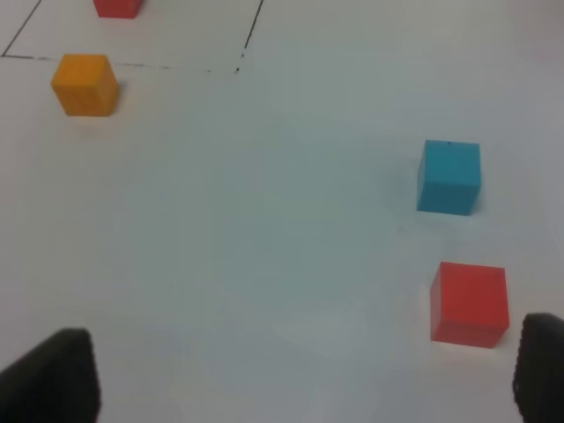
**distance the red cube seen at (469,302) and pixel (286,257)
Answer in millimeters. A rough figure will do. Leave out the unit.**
131

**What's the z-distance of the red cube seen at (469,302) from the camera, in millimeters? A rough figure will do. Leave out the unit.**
338

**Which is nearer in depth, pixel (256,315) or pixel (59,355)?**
pixel (59,355)

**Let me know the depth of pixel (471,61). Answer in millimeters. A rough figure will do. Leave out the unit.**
523

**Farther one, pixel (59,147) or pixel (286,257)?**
pixel (59,147)

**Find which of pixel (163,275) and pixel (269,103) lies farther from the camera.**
pixel (269,103)

